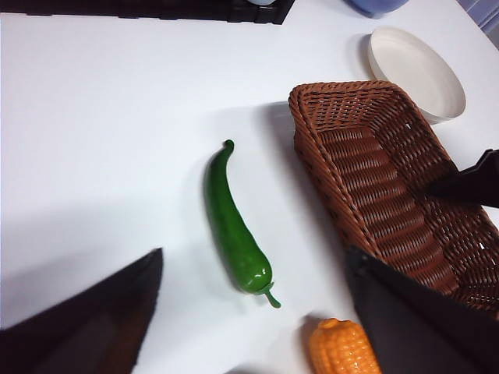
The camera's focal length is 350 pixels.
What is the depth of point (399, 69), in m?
0.619
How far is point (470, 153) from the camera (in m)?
0.577
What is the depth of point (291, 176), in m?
0.410
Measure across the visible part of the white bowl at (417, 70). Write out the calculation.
True span ≈ 19.8 cm
Edge pixels: (368, 34), (462, 112)
Span in pixels = √((462 - 368)² + (112 - 34)²) = 122 px
